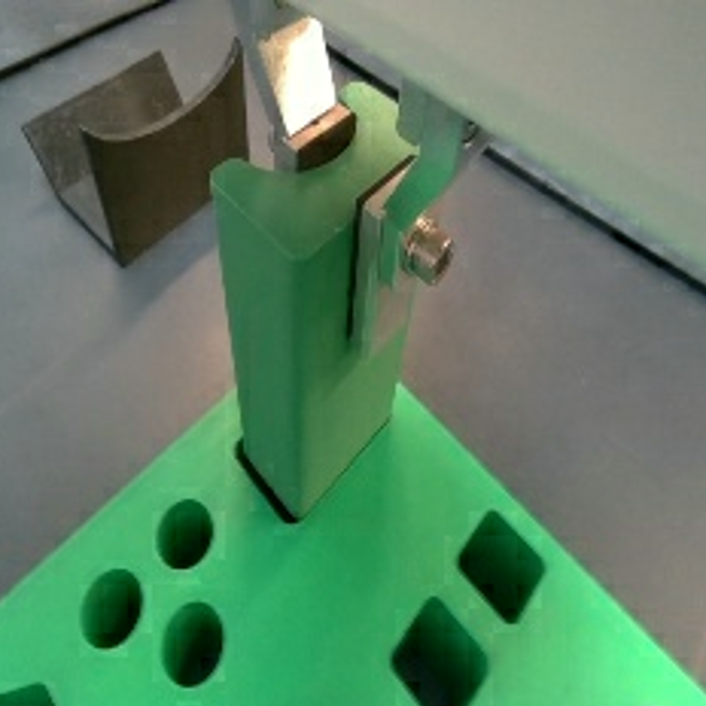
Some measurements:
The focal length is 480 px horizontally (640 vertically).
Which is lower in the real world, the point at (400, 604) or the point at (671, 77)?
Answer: the point at (400, 604)
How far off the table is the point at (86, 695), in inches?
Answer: roughly 2.0 inches
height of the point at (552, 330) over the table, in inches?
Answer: roughly 0.0 inches
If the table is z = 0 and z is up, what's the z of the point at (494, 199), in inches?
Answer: roughly 0.0 inches
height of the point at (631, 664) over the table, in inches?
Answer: roughly 2.0 inches
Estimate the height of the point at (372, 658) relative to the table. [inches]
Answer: roughly 1.9 inches
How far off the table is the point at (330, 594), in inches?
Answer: roughly 1.9 inches
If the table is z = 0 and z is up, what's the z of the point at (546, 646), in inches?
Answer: roughly 2.0 inches
